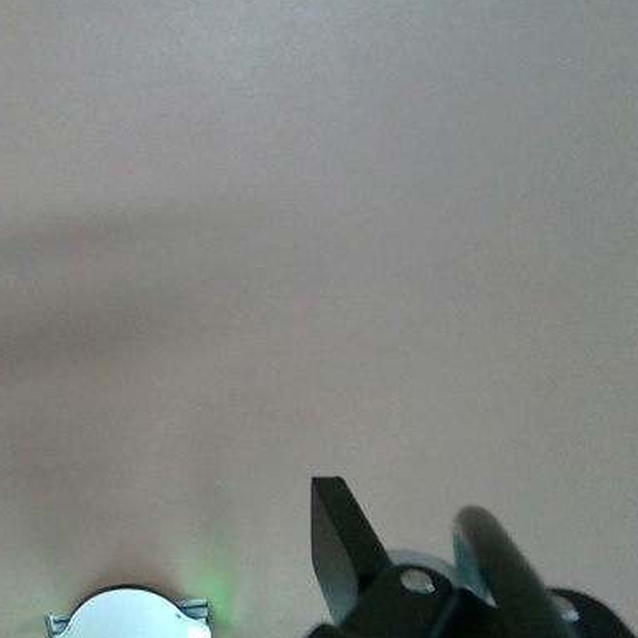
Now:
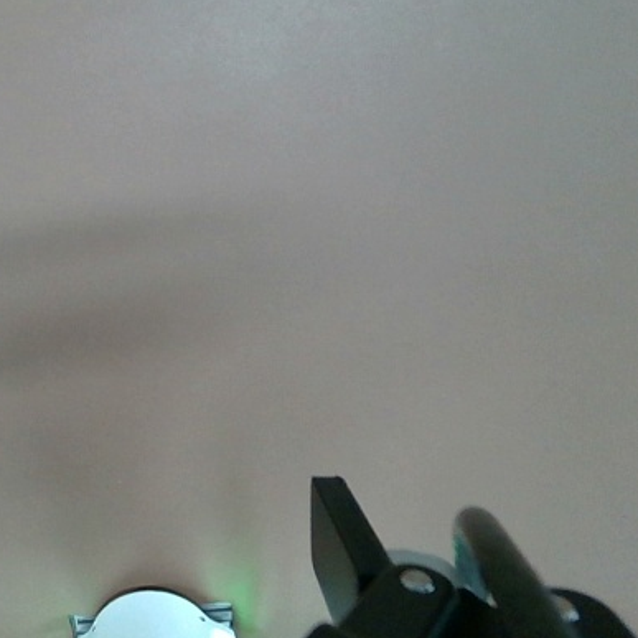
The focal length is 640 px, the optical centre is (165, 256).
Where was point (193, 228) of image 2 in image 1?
[168, 226]
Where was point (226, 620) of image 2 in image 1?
[202, 617]
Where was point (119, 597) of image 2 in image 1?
[95, 596]
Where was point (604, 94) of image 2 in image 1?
[567, 96]
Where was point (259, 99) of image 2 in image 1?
[233, 99]
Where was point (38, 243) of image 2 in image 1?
[13, 241]
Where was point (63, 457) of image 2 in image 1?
[38, 456]
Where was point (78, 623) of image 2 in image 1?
[53, 623]
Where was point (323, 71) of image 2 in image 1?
[297, 71]
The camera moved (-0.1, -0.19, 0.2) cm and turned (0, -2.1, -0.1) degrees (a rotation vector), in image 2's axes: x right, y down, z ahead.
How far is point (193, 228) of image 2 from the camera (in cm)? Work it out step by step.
Same point in image 1: (168, 226)
Lens distortion: small
Without the rotation = (168, 226) rotated by (0, 2.1, 0.1) degrees = (192, 226)
Disparity in y = 226 − 228 = -2 px, too small to triangulate
Depth by eye ≈ 62.6 cm
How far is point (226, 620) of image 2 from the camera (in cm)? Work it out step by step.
Same point in image 1: (202, 617)
Lens distortion: small
Without the rotation = (202, 617) rotated by (0, 2.1, 0.1) degrees = (225, 618)
Disparity in y = 618 − 620 = -2 px, too small to triangulate
Depth by eye ≈ 72.7 cm
